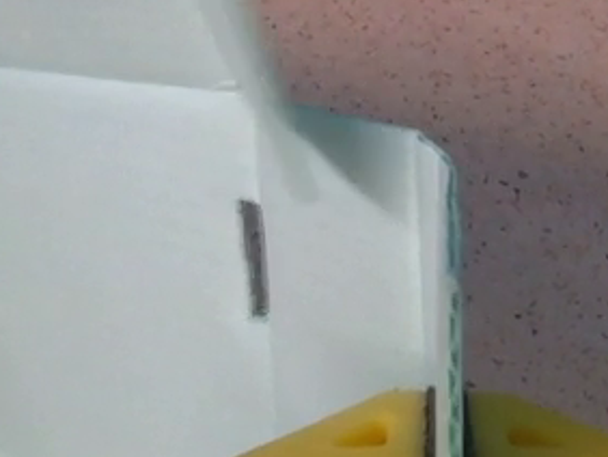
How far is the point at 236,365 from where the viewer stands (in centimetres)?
14.7

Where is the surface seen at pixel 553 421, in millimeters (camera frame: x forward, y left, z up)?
(81, -24, -19)

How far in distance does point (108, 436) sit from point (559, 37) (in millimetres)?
294

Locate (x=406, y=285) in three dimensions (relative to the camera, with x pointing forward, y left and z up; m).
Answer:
(0.112, -0.014, -0.007)

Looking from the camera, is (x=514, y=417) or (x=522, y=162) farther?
(x=522, y=162)

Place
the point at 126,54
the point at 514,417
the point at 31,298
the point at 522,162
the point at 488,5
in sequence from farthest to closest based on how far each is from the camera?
1. the point at 488,5
2. the point at 522,162
3. the point at 31,298
4. the point at 126,54
5. the point at 514,417

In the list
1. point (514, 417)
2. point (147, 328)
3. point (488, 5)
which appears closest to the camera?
point (514, 417)

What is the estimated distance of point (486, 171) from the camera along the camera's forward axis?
35.0cm

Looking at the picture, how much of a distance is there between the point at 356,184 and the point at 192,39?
35 millimetres

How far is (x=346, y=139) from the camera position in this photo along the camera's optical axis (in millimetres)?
113

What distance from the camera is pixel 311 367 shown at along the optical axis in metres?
0.132

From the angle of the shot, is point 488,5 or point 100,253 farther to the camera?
point 488,5

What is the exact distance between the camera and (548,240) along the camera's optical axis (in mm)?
327

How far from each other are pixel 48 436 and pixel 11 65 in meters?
0.085

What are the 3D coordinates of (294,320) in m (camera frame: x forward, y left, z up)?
(0.132, 0.001, -0.014)

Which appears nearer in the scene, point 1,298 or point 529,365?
point 1,298

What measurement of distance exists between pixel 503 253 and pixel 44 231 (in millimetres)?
196

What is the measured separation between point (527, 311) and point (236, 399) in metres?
0.186

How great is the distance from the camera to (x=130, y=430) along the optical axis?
17.8cm

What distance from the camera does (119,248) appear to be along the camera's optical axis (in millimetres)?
162

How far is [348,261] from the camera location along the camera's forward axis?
119 mm

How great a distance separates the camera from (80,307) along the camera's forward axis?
177 mm

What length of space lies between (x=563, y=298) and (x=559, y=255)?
0.019 m
